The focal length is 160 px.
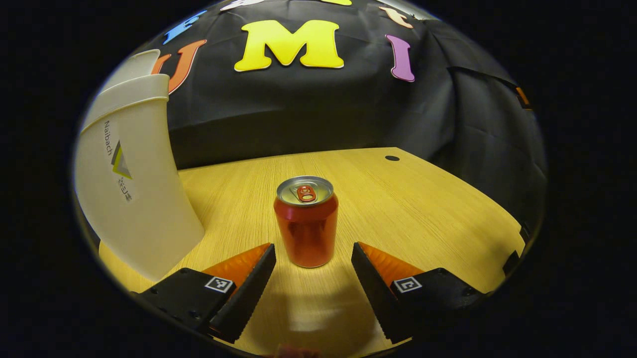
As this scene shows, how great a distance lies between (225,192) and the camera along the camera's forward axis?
0.33m

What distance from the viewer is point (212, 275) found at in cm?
6.8

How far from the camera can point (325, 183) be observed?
152 millimetres

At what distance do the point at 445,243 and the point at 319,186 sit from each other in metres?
0.23

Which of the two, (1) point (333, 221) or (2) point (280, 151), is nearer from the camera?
(1) point (333, 221)

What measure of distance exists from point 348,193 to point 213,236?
268 mm

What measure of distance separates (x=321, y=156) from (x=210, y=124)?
1.252 ft

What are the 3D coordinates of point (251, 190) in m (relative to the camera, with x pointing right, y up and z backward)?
(-0.150, -0.021, -0.336)

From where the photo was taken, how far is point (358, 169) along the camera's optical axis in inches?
16.55

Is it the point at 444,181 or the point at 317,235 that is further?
the point at 444,181

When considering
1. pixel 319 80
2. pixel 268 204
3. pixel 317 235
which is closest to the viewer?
pixel 317 235

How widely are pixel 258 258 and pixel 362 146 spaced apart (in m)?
0.57

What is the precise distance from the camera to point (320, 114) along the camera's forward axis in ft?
1.53

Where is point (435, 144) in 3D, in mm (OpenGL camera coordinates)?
(588, 213, -617)

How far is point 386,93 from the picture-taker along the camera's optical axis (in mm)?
475

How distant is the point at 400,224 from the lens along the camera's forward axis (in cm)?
23.3

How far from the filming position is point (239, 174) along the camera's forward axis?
411mm

